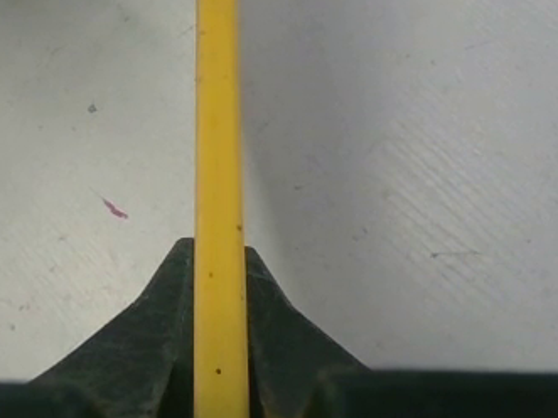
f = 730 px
how far apart point (x=499, y=363) and point (x=90, y=302)
(in meters)
0.199
Which of these two is further from the camera: point (x=499, y=363), point (x=80, y=172)?
point (x=80, y=172)
Depth reading at point (x=90, y=302) in meters?
0.373
How far back from the lens is point (x=525, y=332) in meters?
0.330
Looking at this photo, what's the depth of point (x=418, y=216) in meters?
0.345
depth from camera for point (x=511, y=159)
(in meters)
0.340
